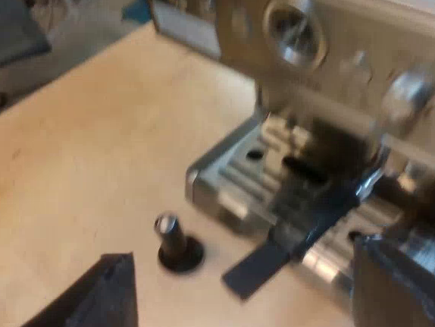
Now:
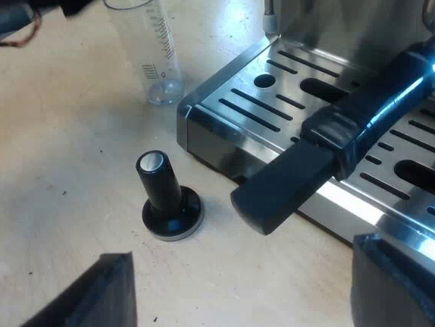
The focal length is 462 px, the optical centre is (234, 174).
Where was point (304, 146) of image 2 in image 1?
[270, 245]
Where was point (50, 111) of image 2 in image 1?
[82, 160]
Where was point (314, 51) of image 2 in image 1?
[294, 131]
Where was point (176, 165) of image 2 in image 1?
[184, 216]
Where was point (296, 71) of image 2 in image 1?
[279, 149]
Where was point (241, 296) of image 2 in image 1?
[229, 324]
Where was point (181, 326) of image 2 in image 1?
out of view
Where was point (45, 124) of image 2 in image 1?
[78, 172]
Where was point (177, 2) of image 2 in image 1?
[187, 64]
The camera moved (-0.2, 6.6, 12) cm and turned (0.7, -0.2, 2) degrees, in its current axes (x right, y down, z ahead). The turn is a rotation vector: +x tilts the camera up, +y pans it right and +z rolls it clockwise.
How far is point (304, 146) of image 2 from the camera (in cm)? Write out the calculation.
Same point in image 1: (270, 245)
Lens distortion: small
With the camera's turn undone = (270, 245) rotated by (-0.7, 0.2, -2) degrees = (274, 249)
Disparity in y = 249 - 146 = 103 px
Pixels from centre = 249 - 174 = 75 px
Depth = (focal length * move down - pixels from centre * move ahead) / disparity = (462 * 6.6 - 75 * 12) / 103 = (3049.2 - 900) / 103 = 2149.2 / 103 = 20.9 cm
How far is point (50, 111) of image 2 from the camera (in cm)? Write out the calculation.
Same point in image 1: (82, 160)
Lens distortion: small
With the camera's turn undone = (82, 160) rotated by (-0.7, 0.2, -2) degrees = (84, 171)
Disparity in y = 171 - 111 = 60 px
Pixels from centre = 171 - 174 = -3 px
Depth = (focal length * move down - pixels from centre * move ahead) / disparity = (462 * 6.6 - (-3) * 12) / 60 = (3049.2 - (-36)) / 60 = 3085.2 / 60 = 51.4 cm
